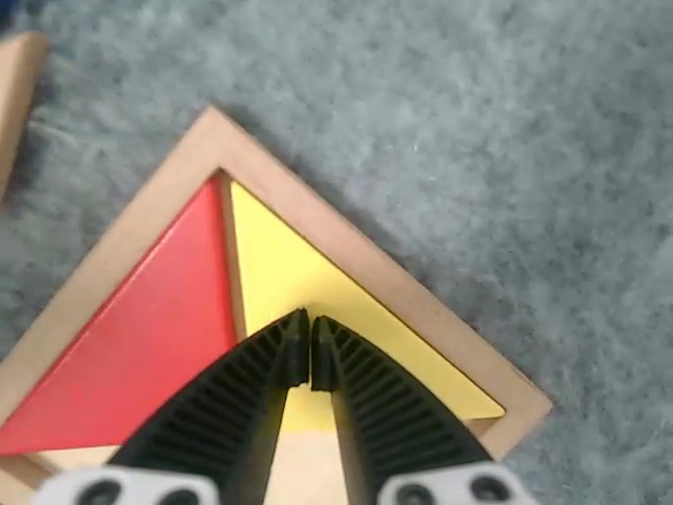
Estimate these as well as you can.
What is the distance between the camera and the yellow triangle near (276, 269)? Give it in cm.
11.9 cm.
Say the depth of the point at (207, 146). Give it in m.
0.112 m.
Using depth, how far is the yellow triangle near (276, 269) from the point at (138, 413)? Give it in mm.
55 mm.
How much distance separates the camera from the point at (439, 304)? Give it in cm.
12.3 cm.
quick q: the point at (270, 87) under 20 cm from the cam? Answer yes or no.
Yes.
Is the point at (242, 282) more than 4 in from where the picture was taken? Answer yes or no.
Yes.
